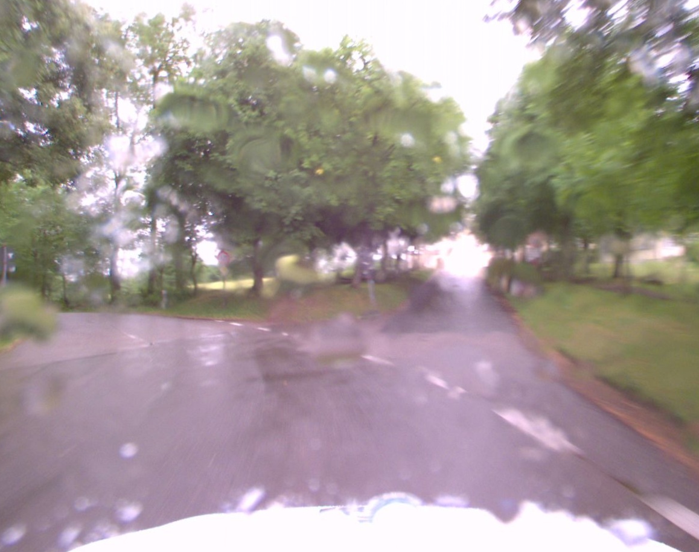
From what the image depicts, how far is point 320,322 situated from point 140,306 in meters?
15.6

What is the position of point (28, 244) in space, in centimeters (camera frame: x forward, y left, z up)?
(5852, 3188, 304)

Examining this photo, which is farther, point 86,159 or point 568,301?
point 86,159

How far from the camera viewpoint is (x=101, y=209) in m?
42.7

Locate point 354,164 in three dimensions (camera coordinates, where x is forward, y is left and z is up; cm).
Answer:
(3050, -23, 571)

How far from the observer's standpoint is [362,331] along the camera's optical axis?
1817 cm

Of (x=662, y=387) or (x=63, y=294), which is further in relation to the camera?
(x=63, y=294)

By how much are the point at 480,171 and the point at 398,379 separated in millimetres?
31270

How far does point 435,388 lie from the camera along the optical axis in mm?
8595

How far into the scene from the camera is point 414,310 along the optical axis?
2704 cm

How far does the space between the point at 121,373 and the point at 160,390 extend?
2.43 meters

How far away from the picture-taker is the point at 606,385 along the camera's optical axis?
8968 mm

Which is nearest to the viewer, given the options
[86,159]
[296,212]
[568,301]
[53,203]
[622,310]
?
[622,310]

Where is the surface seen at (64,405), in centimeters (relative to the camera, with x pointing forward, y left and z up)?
(800, 387, -174)

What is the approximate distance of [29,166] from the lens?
23.8 metres

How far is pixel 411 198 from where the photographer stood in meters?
30.8

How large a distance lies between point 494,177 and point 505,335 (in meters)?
19.4

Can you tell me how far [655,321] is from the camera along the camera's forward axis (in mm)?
11872

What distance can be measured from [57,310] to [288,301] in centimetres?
2670

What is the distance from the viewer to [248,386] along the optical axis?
9038 mm

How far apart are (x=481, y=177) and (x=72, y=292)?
36026 mm

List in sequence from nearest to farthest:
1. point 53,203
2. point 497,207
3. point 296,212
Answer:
point 296,212 → point 497,207 → point 53,203
